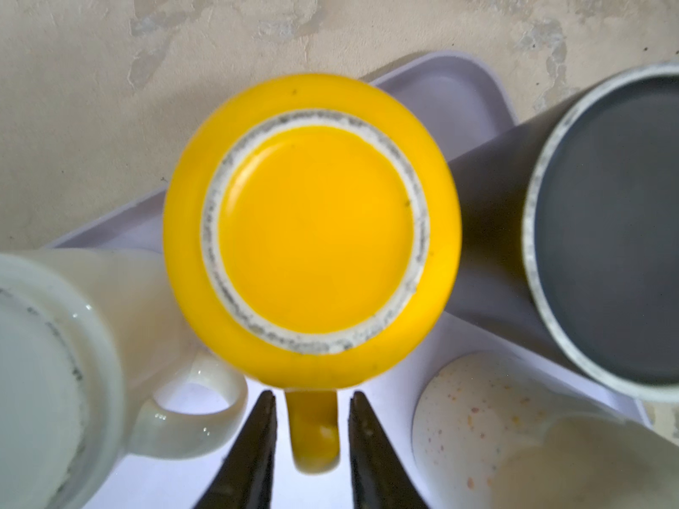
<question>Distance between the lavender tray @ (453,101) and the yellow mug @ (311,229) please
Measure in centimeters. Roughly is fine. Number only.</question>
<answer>15</answer>
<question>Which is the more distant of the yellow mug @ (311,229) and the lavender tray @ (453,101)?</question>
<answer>lavender tray</answer>
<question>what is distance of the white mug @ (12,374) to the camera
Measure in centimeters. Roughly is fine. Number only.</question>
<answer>7</answer>
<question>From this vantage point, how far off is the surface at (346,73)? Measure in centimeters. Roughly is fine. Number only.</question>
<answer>17</answer>
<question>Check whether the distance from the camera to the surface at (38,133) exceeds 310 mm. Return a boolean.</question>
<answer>False</answer>
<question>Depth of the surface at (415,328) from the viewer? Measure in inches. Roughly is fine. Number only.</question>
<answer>3</answer>
